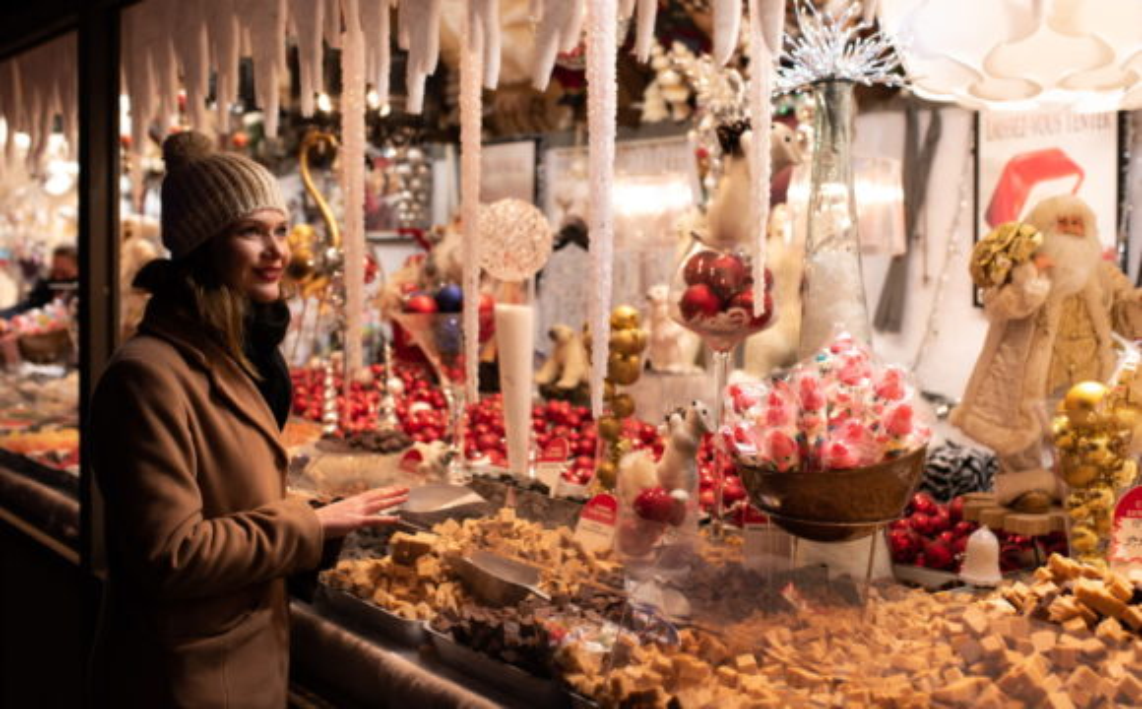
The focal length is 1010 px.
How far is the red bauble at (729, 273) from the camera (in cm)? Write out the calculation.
Endpoints: (729, 253), (729, 298)
Real span ≈ 7.9 cm
Apparent span = 298 − 253 = 45 px
Distance = focal length × real span ÷ apparent span = 1010 × 7.9 ÷ 45 = 177.3 cm
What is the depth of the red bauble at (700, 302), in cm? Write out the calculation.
Endpoints: (678, 303), (722, 303)
Real span ≈ 7.7 cm
Apparent span = 722 − 678 = 44 px
Distance = focal length × real span ÷ apparent span = 1010 × 7.7 ÷ 44 = 176.8 cm
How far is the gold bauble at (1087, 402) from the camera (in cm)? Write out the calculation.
Endpoints: (1062, 402), (1104, 401)
Real span ≈ 6.3 cm
Apparent span = √((1104 − 1062)² + (402 − 401)²) = 42 px
Distance = focal length × real span ÷ apparent span = 1010 × 6.3 ÷ 42 = 151.5 cm
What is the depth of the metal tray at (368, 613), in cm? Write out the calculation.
Endpoints: (314, 599), (424, 641)
Real span ≈ 20.5 cm
Apparent span = √((424 − 314)² + (641 − 599)²) = 118 px
Distance = focal length × real span ÷ apparent span = 1010 × 20.5 ÷ 118 = 175.5 cm
